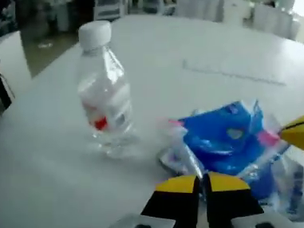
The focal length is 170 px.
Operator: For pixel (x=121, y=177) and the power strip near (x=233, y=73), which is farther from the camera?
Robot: the power strip near (x=233, y=73)
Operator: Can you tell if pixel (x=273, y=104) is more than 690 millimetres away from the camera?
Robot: no
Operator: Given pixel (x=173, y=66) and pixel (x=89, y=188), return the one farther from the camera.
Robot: pixel (x=173, y=66)
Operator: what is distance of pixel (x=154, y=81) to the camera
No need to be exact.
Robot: 383 millimetres
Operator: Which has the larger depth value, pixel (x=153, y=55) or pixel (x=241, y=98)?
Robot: pixel (x=153, y=55)
